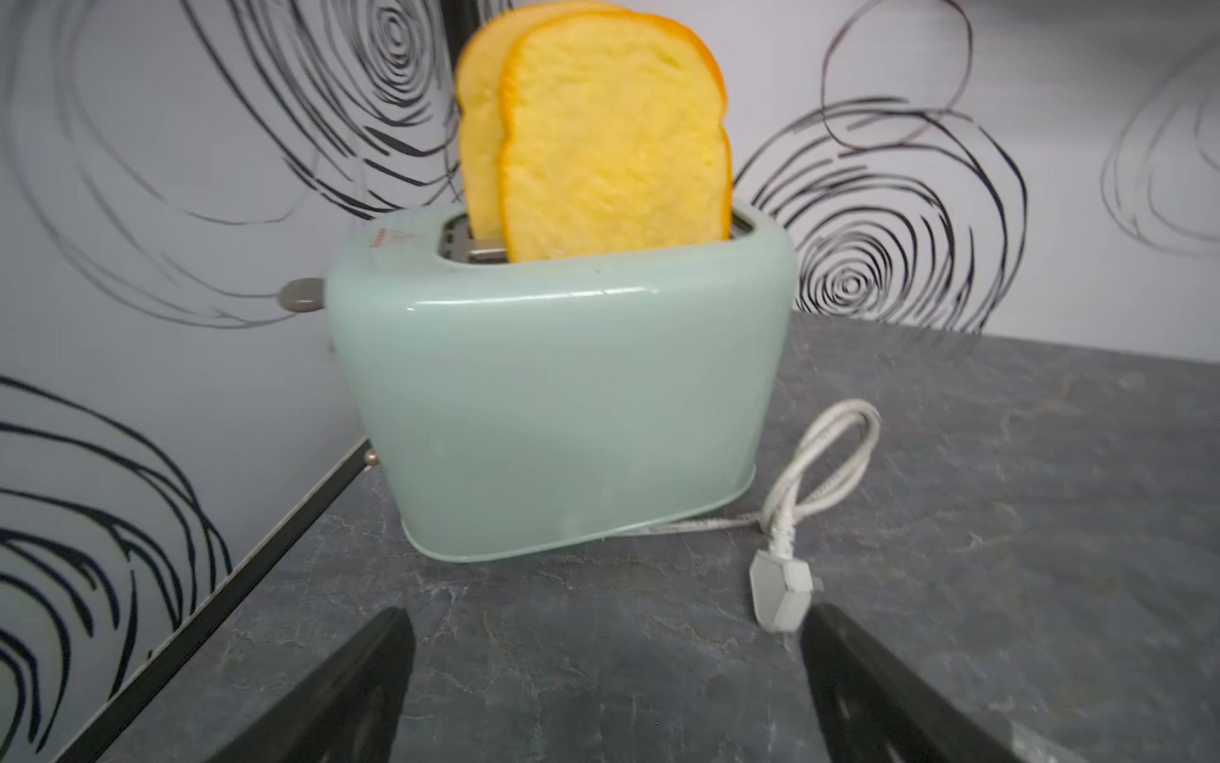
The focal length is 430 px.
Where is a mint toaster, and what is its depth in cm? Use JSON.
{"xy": [561, 390], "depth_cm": 18.1}
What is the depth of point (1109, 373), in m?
0.404
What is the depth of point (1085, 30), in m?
0.330
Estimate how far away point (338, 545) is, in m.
0.256
